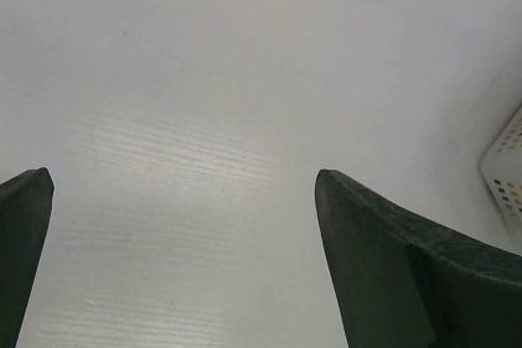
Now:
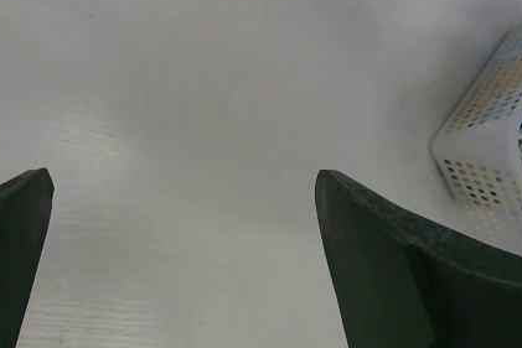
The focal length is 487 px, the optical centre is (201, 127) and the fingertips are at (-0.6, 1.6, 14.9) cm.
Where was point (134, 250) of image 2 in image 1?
[162, 256]
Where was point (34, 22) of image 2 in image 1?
[64, 33]
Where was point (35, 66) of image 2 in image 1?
[65, 72]
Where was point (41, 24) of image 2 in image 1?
[72, 34]
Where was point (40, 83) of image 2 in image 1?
[70, 87]
